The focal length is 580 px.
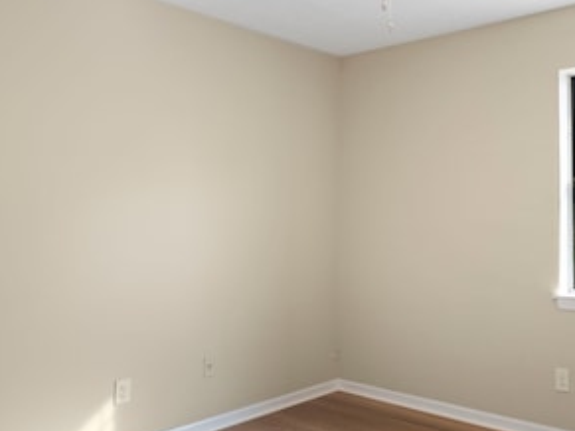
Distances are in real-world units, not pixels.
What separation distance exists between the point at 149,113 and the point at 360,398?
2366 millimetres

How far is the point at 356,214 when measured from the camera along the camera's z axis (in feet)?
14.3

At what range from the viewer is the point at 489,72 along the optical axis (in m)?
3.51

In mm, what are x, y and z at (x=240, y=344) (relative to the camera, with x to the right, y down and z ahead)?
(-281, 847, 3844)

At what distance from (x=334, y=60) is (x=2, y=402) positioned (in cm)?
306

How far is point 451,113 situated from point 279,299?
1719 mm

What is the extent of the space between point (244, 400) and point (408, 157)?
1971 millimetres

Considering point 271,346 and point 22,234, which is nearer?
point 22,234

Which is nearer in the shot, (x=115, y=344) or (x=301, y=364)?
(x=115, y=344)

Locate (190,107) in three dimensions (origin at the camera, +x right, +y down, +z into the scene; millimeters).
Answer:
(-528, -621, 3662)

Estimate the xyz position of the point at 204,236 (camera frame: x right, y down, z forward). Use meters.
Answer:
(-0.47, 0.14, 3.71)

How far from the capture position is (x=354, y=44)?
4.14m

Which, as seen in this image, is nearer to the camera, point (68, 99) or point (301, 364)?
point (68, 99)

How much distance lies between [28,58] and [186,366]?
1.81 metres

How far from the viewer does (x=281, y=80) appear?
162 inches

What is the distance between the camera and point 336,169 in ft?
14.7

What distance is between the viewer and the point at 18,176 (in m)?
3.06

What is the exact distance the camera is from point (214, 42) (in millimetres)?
3765

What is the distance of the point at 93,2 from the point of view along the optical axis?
3.31 metres

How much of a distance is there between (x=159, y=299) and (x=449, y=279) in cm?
179

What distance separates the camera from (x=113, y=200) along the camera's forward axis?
3.36 m
